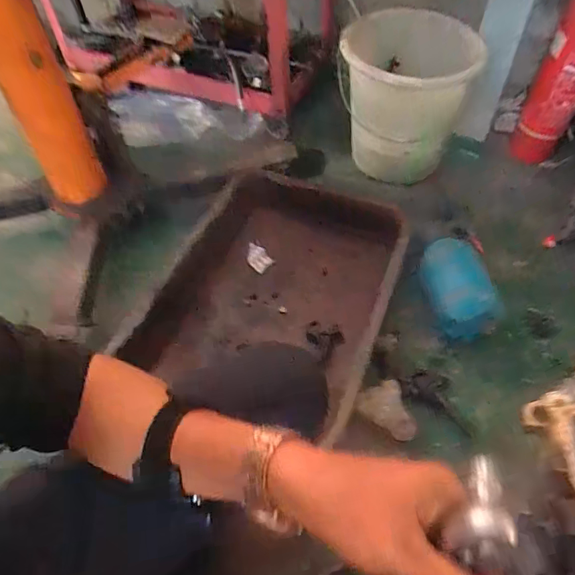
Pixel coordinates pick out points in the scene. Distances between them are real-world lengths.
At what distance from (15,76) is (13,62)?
0.089ft

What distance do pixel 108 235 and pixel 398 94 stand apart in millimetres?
764

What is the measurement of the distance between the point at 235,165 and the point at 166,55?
11.68 inches

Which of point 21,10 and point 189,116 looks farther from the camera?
point 189,116

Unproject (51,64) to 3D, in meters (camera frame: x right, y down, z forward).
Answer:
(-0.396, -0.374, 0.850)

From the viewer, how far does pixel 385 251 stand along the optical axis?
99.9 cm

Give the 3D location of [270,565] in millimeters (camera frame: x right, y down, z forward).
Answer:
(-25, 415, 620)

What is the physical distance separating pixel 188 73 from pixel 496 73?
0.82m

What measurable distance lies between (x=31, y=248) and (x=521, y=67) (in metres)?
1.31

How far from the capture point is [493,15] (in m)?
1.05

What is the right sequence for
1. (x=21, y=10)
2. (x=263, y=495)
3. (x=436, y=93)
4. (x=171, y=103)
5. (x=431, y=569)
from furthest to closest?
(x=171, y=103) > (x=436, y=93) > (x=21, y=10) > (x=263, y=495) > (x=431, y=569)

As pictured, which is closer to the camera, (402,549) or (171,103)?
(402,549)

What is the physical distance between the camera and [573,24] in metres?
1.00

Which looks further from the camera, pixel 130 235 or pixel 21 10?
pixel 130 235

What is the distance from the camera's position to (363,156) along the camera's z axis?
1149 millimetres

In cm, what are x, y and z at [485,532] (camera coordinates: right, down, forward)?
(9.8, 12.1, 19.5)

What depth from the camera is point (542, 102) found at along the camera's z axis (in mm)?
1079

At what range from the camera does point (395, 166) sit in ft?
3.75

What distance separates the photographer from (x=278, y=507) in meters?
0.26

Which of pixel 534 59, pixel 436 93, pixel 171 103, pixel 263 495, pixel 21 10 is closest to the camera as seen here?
pixel 263 495

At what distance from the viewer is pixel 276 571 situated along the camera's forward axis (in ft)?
2.04

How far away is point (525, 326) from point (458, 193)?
0.49m

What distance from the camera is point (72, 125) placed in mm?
946
